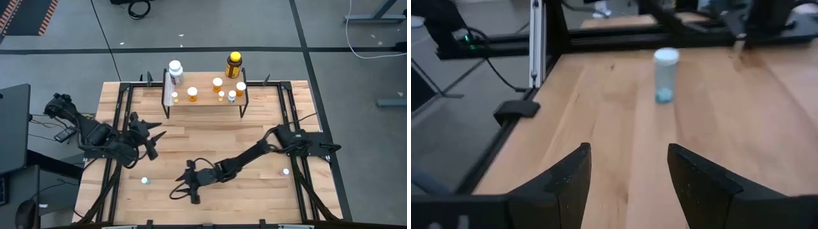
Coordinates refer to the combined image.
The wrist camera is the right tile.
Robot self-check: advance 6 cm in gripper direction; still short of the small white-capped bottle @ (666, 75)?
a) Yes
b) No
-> a) Yes
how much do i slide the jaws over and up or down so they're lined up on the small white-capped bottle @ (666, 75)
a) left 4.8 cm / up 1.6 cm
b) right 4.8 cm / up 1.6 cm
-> b) right 4.8 cm / up 1.6 cm
